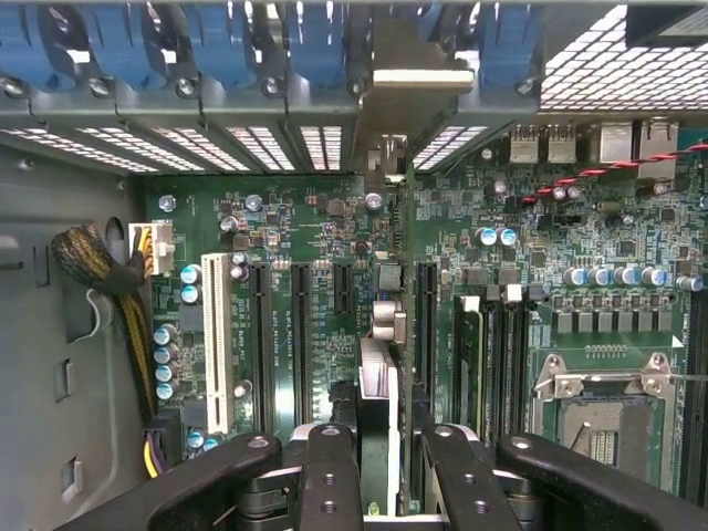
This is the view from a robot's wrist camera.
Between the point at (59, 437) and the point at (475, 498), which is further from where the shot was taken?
The point at (59, 437).
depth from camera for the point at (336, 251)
21.5 centimeters.
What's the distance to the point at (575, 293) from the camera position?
22.0 centimeters.
